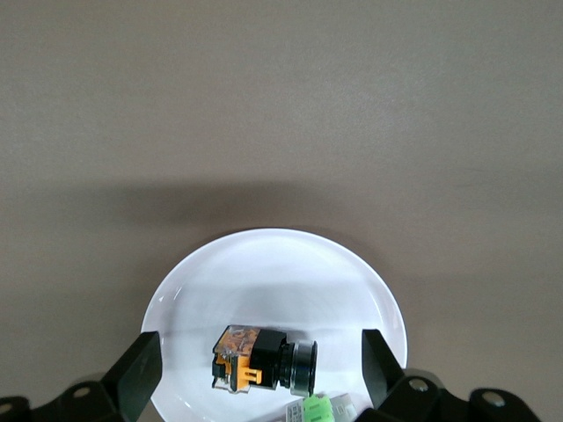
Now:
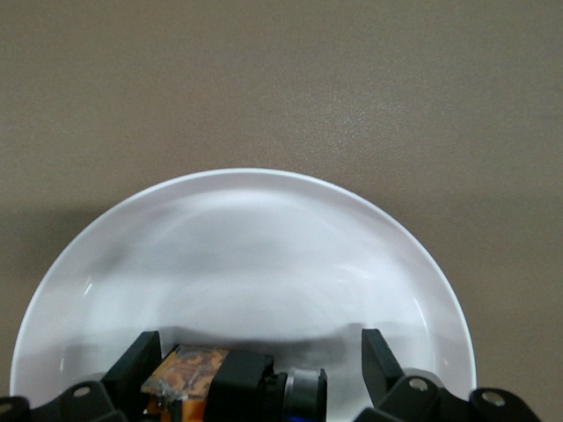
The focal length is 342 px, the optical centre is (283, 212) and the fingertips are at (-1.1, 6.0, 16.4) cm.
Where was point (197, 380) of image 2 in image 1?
[244, 346]
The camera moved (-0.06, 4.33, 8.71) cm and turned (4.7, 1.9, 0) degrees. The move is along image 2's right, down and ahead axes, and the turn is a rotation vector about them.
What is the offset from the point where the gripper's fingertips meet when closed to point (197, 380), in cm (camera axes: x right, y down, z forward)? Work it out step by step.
Match in image 1: (244, 346)
Lens distortion: small
Without the rotation = (244, 346) rotated by (-4.7, -1.9, 0) degrees = (231, 380)
Disparity in x = 231 - 197 = 34 px
Pixels from centre = 231 - 283 = -52 px
Depth = (focal length * move right - pixels from centre * move ahead) / disparity = (342 * (-0.06) - (-52) * 8.71) / 34 = (-20.52 - (-452.92)) / 34 = 432.4 / 34 = 12.7 cm
Right of the camera = (x - centre x) * depth / focal length = (197 - 283) * 12.7 / 342 = -3.2 cm
Down from the camera = (y - centre y) * depth / focal length = (380 - 212) * 12.7 / 342 = 6.2 cm
From the fingertips = (right, down, depth) - fingertips = (-3.2, 6.2, 12.7) - (-1.1, 6.0, 16.4) = (-2.1, 0.2, -3.7) cm
Between the fingers? maybe
